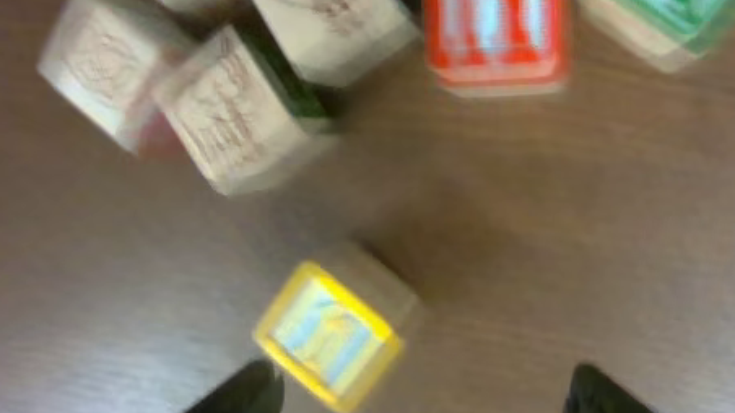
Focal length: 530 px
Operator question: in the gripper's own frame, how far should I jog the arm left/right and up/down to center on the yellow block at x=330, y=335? 24 mm left / 21 mm down
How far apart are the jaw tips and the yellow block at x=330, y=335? 51 mm
